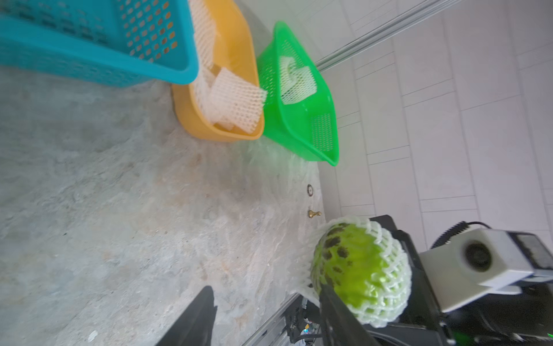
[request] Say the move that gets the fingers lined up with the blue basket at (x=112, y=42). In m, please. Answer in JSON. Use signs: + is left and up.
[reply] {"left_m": 0.192, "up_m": 0.124}
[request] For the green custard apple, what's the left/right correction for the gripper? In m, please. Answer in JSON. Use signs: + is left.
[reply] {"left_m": -0.066}
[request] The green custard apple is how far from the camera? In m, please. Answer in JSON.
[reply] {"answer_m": 0.140}
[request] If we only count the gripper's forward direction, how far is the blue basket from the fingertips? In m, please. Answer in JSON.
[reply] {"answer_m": 0.223}
